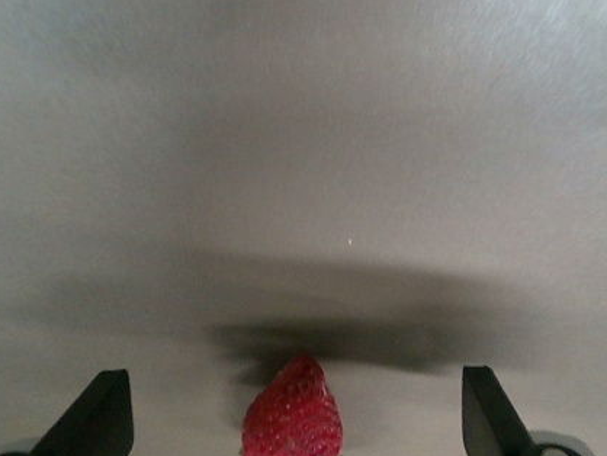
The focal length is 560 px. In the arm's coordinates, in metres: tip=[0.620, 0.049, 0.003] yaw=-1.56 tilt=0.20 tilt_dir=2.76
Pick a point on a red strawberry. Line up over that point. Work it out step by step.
Red strawberry: pixel (294, 433)
Going straight down, the gripper lands at: (297, 378)
Error right in the image: about 0.000 m
Error up in the image: about -0.010 m
Image right, in the arm's axes = (cos(yaw), sin(yaw)) = (cos(-1.56), sin(-1.56)) = (0.011, -1.000)
Image up, in the arm's axes = (-sin(yaw), cos(yaw)) = (1.000, 0.011)
Move = error right * image right + error up * image up = 0.000 * (0.011, -1.000) + (-0.010) * (1.000, 0.011) = (-0.010, 0.000) m
Target = tip + move = (0.620, 0.049) + (-0.010, 0.000) = (0.610, 0.049) m
Distance to move = sqrt((-0.010)^2 + 0.000^2) = 0.010 m
Lined up to begin with (within 0.02 m)? 0.010 < 0.02, so yes
